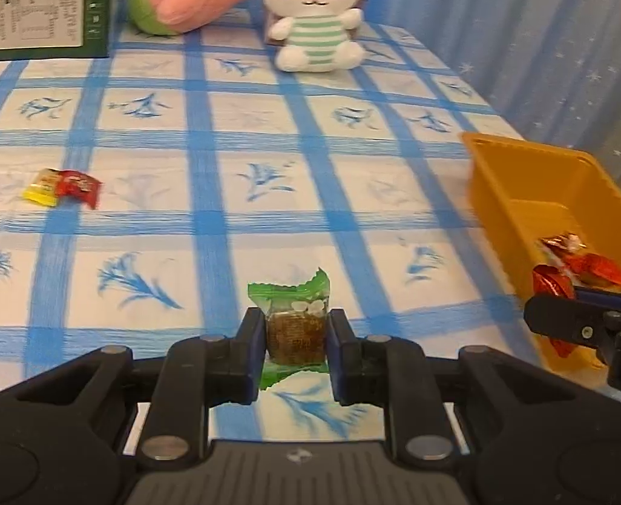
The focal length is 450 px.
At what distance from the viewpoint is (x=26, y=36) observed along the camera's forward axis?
43.4 centimetres

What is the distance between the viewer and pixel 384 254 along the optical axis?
1.253 feet

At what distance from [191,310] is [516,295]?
279mm

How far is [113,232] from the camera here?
0.33 m

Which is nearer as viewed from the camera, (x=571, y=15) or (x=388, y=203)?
(x=388, y=203)

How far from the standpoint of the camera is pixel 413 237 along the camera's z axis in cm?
40.4

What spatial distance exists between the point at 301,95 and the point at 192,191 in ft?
0.73

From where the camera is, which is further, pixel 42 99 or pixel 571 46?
pixel 571 46

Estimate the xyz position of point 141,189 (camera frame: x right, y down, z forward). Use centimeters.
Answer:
(-14.3, -5.2, 36.4)

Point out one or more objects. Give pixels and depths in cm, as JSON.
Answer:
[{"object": "green-wrapped candy", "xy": [293, 320], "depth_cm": 14.5}]

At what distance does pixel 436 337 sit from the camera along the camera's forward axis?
1.094 ft

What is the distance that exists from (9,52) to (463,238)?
57.9 cm

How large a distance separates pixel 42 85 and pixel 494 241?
1.685 feet

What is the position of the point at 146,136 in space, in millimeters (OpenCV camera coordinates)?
(-159, -110, 409)

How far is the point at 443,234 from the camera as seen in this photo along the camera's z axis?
41.6 cm

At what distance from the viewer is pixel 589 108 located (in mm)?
957

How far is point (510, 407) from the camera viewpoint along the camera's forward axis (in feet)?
0.23

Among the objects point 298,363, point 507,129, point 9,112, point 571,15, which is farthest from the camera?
point 571,15
